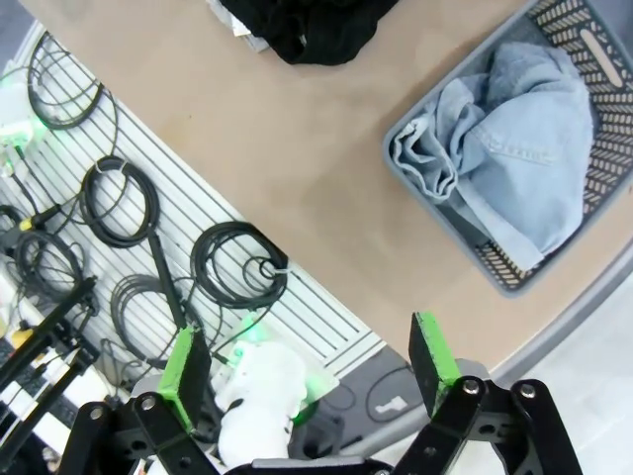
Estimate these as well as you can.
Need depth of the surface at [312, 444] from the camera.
approx. 172.9 cm
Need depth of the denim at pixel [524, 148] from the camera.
approx. 29.3 cm
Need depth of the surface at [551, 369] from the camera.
approx. 135.1 cm
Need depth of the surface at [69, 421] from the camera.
approx. 76.4 cm
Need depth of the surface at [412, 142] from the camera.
approx. 31.0 cm
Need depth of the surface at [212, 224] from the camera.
approx. 63.0 cm
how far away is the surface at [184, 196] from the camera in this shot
approx. 61.7 cm
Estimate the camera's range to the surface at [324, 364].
approx. 71.0 cm
